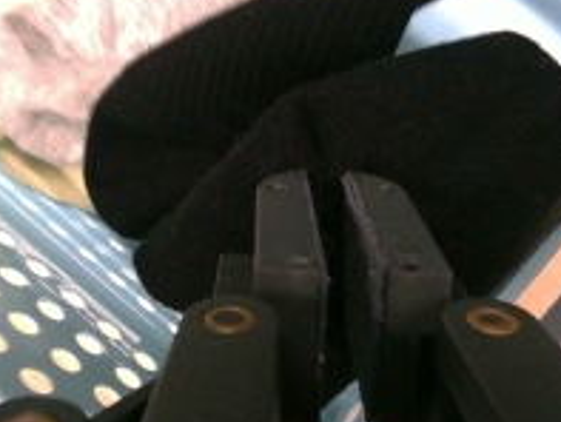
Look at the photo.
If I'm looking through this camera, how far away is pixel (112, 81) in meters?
0.18
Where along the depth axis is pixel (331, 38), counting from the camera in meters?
0.15
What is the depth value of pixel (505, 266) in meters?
0.13
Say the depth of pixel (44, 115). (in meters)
0.19
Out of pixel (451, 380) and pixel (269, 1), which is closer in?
pixel (451, 380)
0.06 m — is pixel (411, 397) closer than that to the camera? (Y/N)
N.
